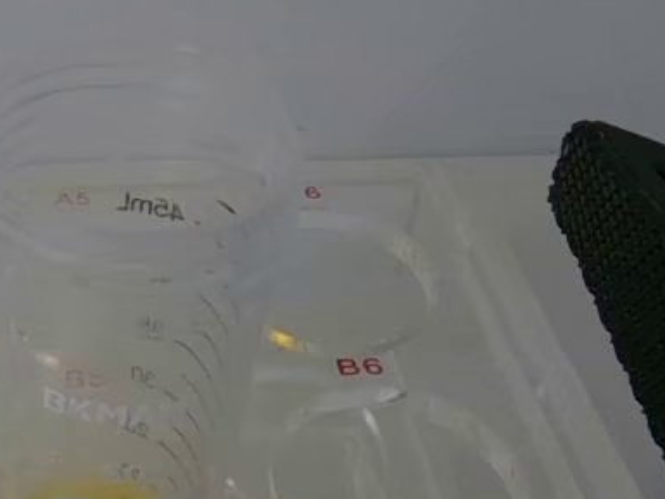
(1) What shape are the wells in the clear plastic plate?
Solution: Round, like circles
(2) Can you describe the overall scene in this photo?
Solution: A clear plastic tube with volume markings stands in front of a clear multi-well plate with red labels, on a pale surface. Something yellow shows at the bottom of the tube, and a dark, textured gripper finger reaches in from the right.
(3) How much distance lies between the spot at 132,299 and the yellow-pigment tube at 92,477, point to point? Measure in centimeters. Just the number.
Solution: 2
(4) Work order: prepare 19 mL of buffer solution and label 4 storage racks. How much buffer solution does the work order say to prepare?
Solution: The work order says to prepare 19 mL of buffer solution.
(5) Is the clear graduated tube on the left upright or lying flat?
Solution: Upright
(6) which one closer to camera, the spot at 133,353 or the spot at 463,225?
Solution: spot at 133,353
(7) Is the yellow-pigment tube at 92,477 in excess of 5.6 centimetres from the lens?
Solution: Yes
